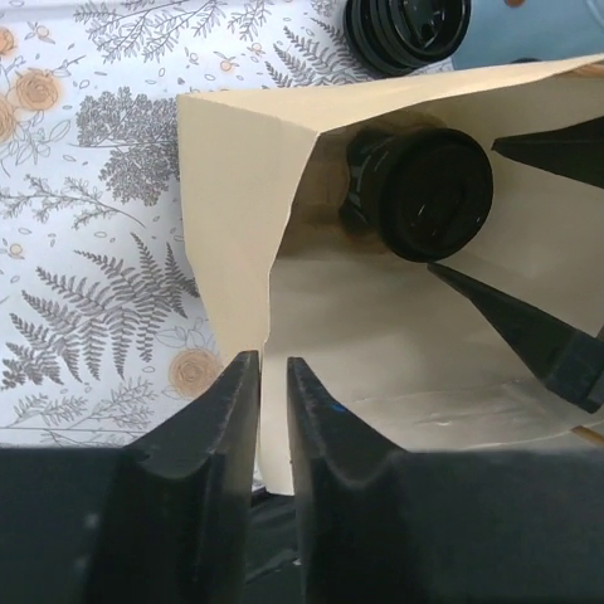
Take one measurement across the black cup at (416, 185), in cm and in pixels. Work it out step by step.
Actual size ~ 7.4 cm
Endpoints: (416, 131), (416, 261)
Apparent size = 261 - 131 = 130 px
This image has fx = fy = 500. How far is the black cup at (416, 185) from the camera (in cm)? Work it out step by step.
Distance from the camera = focal length * actual size / apparent size = 500 * 7.4 / 130 = 28.5 cm
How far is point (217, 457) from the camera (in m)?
0.073
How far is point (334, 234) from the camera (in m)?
0.368
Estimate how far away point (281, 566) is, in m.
0.426
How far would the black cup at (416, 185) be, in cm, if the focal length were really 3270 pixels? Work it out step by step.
Distance from the camera = focal length * actual size / apparent size = 3270 * 7.4 / 130 = 186.1 cm
